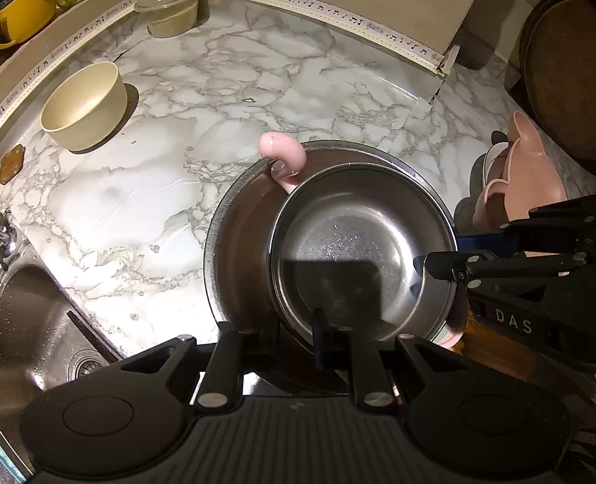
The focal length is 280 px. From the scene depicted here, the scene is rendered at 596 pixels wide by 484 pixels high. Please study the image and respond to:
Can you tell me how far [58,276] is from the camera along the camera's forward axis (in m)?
0.206

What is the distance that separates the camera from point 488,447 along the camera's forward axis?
1.37 inches

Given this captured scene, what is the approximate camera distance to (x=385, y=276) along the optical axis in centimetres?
18.5

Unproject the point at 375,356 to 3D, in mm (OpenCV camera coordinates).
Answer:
(23, 34, 77)

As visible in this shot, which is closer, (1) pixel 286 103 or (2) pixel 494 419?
(2) pixel 494 419

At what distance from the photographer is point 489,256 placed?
0.125 meters

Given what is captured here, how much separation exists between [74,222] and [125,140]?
10.8 centimetres

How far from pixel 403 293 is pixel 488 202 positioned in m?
0.120

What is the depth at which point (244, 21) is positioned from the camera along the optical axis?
0.344 meters

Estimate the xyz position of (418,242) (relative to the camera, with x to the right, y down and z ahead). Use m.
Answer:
(0.083, 0.000, 0.183)

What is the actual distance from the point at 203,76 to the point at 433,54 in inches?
11.51

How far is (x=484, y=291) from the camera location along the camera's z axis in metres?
0.105

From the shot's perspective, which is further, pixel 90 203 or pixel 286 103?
pixel 286 103

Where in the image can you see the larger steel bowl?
[238,239]

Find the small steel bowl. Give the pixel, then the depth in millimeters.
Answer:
(359, 255), 184 millimeters

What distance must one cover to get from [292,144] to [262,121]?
146 millimetres

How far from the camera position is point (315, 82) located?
12.27 inches

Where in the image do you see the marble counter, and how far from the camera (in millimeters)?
(147, 208), 238 millimeters

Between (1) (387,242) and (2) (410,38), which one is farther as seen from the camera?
(2) (410,38)

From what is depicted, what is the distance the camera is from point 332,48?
1.074 feet
